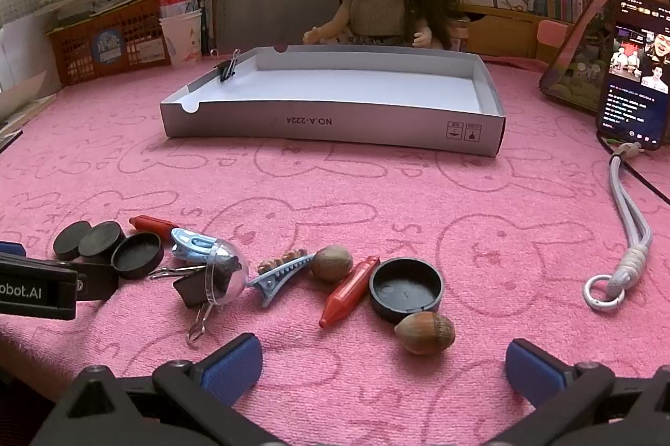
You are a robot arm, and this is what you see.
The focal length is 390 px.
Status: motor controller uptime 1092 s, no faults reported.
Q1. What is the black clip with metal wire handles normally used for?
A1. It is normally used to hold sheets of paper together.

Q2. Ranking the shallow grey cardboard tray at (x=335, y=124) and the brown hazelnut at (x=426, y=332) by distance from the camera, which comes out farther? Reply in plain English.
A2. Of the shallow grey cardboard tray at (x=335, y=124) and the brown hazelnut at (x=426, y=332), the one farther from the camera is the shallow grey cardboard tray.

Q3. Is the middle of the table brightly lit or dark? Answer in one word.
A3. Bright

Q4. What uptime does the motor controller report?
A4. 1092 s

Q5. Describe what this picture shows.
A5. A pink cloth with rabbit drawings covers a table holding small items such as acorns, clips, red crayon-like sticks and black round caps, with a shallow open box behind them and gripper jaws in front.

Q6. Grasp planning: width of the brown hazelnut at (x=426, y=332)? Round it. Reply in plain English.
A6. The real width of the brown hazelnut at (x=426, y=332) is roughly 2 centimeters.

